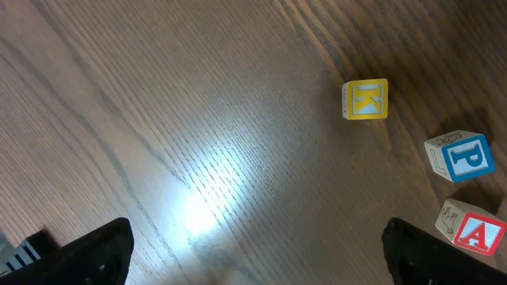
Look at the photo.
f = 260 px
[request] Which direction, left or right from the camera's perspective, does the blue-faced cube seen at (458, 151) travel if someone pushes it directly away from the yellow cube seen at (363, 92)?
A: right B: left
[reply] A
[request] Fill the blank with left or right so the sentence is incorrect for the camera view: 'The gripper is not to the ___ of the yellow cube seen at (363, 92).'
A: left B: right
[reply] A
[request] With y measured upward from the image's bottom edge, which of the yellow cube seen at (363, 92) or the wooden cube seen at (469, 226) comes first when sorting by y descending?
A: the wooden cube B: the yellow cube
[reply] B
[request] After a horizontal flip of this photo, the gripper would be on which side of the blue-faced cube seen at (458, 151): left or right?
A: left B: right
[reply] B
